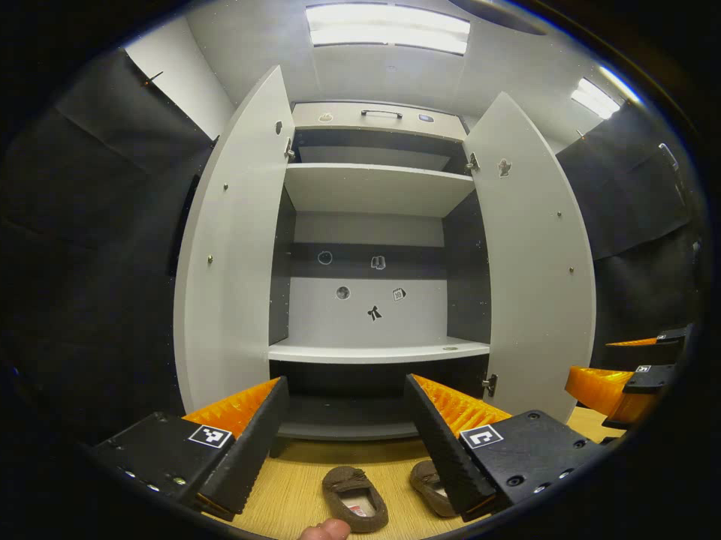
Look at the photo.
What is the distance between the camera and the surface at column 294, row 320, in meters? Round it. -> 0.65 m
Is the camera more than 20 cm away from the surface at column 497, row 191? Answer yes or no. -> Yes
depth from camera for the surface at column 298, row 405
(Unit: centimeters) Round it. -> 49 cm
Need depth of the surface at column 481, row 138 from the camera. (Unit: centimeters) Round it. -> 41 cm
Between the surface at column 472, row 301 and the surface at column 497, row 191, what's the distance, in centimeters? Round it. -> 30 cm
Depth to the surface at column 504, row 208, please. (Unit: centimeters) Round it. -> 39 cm
